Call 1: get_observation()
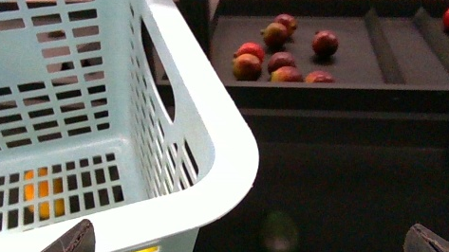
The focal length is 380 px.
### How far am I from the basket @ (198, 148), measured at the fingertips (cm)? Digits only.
8.7

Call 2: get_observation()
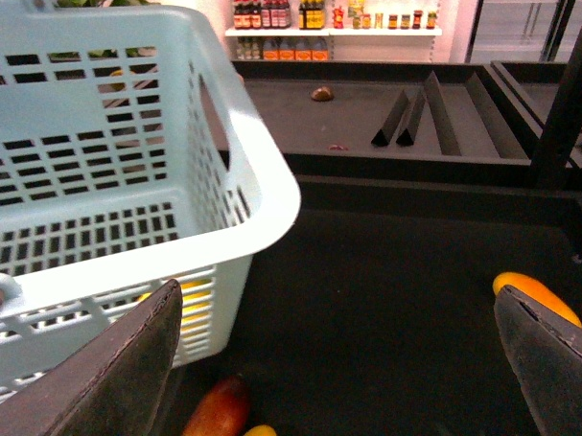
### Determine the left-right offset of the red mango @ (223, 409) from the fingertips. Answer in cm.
10.4 left

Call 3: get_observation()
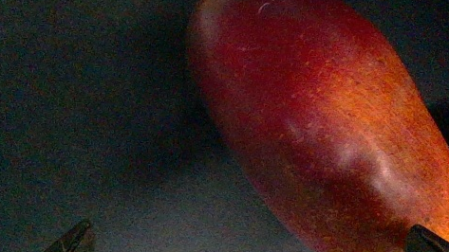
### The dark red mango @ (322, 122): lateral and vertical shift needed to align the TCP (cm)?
1.9 right / 2.7 up

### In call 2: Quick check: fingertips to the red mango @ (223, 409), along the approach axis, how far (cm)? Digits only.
18.1

